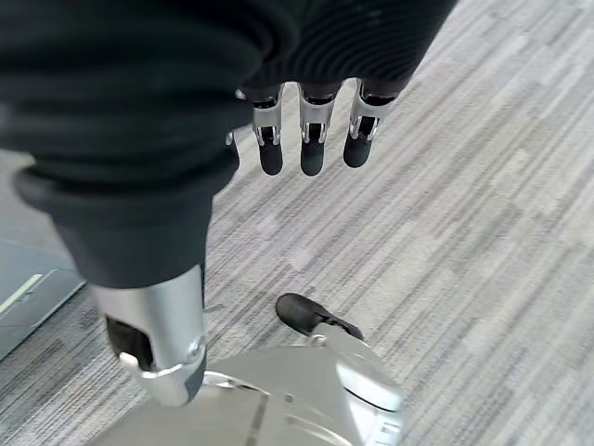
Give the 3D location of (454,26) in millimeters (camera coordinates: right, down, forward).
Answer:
(449, -553, 771)

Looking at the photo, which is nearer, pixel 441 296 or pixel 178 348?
pixel 178 348

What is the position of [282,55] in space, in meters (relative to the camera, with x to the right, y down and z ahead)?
(0.000, -0.038, 0.062)

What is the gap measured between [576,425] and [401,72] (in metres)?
0.841

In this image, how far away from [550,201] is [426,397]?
51.8 cm

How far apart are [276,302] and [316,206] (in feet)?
0.726

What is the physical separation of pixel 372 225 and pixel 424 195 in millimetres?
138

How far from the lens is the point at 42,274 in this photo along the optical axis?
18.73 inches

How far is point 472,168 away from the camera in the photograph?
0.672 metres

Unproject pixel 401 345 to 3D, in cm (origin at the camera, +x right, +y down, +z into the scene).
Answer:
(23.4, 21.4, 58.3)

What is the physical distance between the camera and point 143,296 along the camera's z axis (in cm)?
6.2

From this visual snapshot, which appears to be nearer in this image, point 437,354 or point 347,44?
point 347,44

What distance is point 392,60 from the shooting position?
78 mm

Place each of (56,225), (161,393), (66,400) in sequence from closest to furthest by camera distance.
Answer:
(56,225) → (161,393) → (66,400)

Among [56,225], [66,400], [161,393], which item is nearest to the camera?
[56,225]

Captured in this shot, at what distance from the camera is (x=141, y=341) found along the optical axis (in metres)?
0.068

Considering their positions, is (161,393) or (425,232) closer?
(161,393)

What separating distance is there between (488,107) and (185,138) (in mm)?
892

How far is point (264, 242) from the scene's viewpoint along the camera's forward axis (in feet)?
2.025

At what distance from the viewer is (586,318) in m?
0.608

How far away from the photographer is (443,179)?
2.172 feet

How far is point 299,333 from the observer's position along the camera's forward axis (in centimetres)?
57.6

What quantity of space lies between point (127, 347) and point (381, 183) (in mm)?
656
